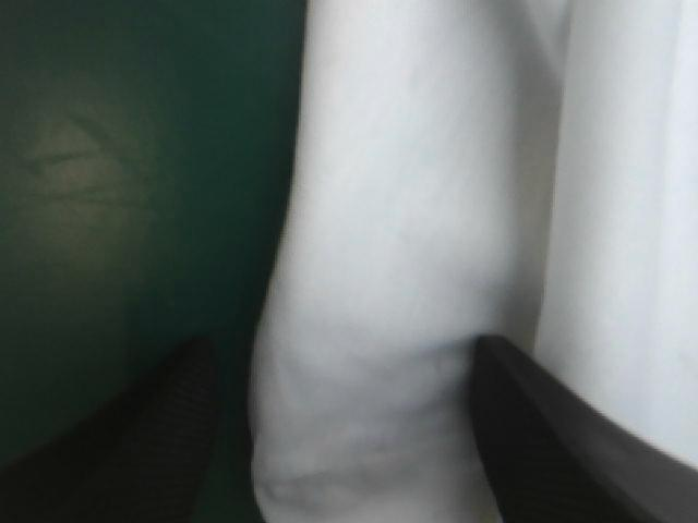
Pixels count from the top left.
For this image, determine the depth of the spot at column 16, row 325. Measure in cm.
11.4
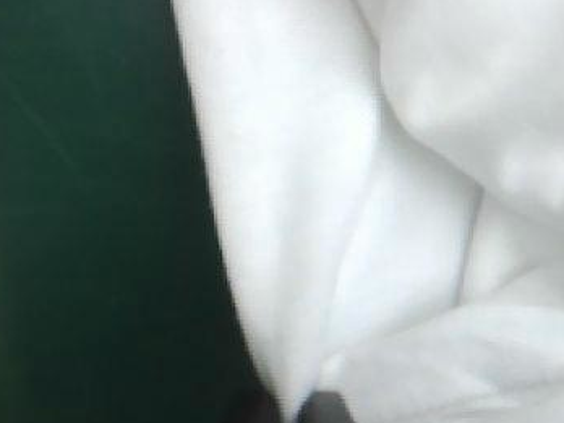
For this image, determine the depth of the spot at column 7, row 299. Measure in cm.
14.0
